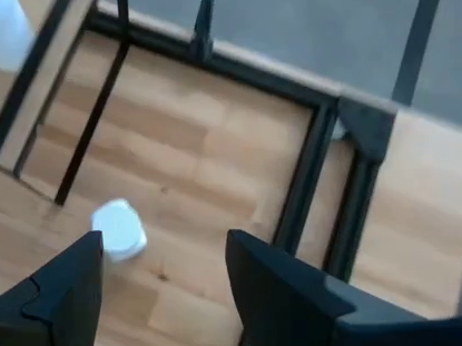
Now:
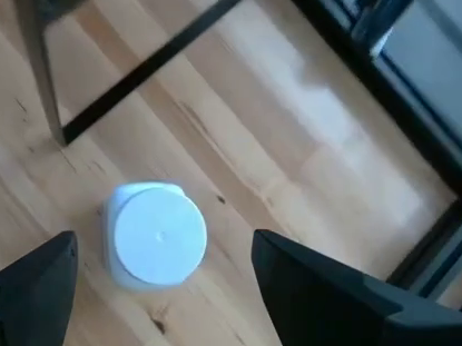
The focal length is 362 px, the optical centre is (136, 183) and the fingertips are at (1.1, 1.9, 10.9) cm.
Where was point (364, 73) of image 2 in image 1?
[213, 70]
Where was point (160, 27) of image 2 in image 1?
[83, 111]
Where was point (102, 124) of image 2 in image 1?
[76, 183]
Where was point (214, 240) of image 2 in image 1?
[169, 215]
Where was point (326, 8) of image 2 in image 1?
[170, 49]
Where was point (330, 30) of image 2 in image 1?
[180, 58]
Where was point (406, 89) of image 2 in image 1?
[241, 67]
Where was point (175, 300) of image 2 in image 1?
[163, 258]
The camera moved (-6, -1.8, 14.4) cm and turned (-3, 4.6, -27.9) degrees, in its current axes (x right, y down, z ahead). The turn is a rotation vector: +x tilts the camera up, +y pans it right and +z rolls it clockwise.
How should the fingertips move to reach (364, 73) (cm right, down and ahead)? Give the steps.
Same point in image 1: (213, 70)
Lens distortion: small
With the camera's turn undone = (213, 70) rotated by (3, -4.6, 27.9) degrees = (233, 94)
Parallax in x = 233 − 364 = -131 px
Pixels from centre = 233 − 136 = 97 px
Depth = (focal length × move right − pixels from centre × move ahead) ÷ parallax = (362 × (-6) − 97 × 14.4) ÷ (-131) = (-2172 − 1396.8) ÷ (-131) = -3568.8 ÷ (-131) = 27.2 cm
Right of the camera ≈ 17.3 cm
Down from the camera ≈ -8.3 cm
Offset = (right, down, depth) − fingertips = (17.3, -8.3, 27.2) − (1.1, 1.9, 10.9) = (16.2, -10.2, 16.3) cm
Is that point where the fingertips would close? no
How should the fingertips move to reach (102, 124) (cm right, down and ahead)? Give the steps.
Same point in image 1: (76, 183)
Lens distortion: small
With the camera's turn undone = (76, 183) rotated by (3, -4.6, 27.9) degrees = (58, 129)
Parallax in x = 58 − 102 = -44 px
Pixels from centre = 58 − 136 = -78 px
Depth = (focal length × move right − pixels from centre × move ahead) ÷ parallax = (362 × (-6) − (-78) × 14.4) ÷ (-44) = (-2172 − (-1123.2)) ÷ (-44) = -1048.8 ÷ (-44) = 23.8 cm
Right of the camera = (x − centre x) × depth ÷ focal length = (102 − 136) × 23.8 ÷ 362 = -2.2 cm
Down from the camera = (y − centre y) × depth ÷ focal length = (124 − 183) × 23.8 ÷ 362 = -3.9 cm
Offset = (right, down, depth) − fingertips = (-2.2, -3.9, 23.8) − (1.1, 1.9, 10.9) = (-3.3, -5.8, 12.9) cm
Is that point where the fingertips would close? no
